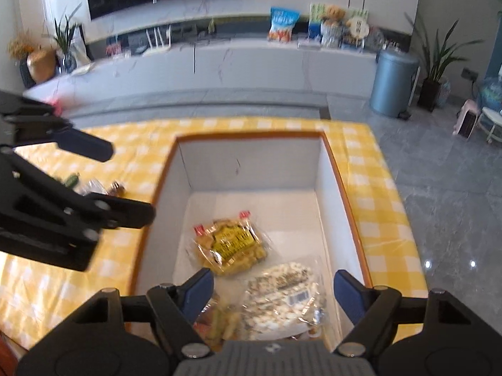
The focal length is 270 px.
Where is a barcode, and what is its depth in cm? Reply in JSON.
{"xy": [301, 297], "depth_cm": 22.4}
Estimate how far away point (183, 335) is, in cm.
6.2
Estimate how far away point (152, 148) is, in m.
0.51
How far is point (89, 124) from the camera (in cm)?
141.4
